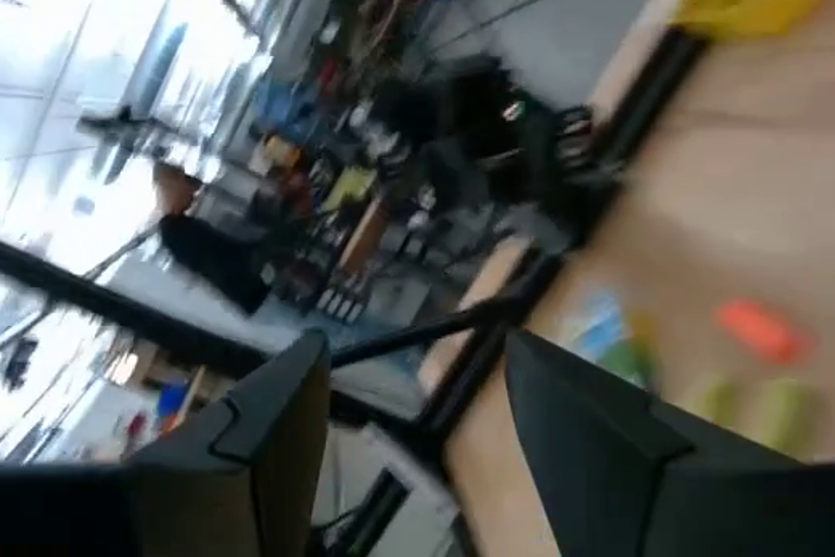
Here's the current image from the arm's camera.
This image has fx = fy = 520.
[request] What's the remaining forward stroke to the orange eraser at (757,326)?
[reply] 22.0 cm
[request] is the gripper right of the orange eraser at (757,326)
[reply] Nope
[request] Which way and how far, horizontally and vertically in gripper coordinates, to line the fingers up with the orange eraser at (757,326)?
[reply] 25.0 cm right and 10.8 cm down
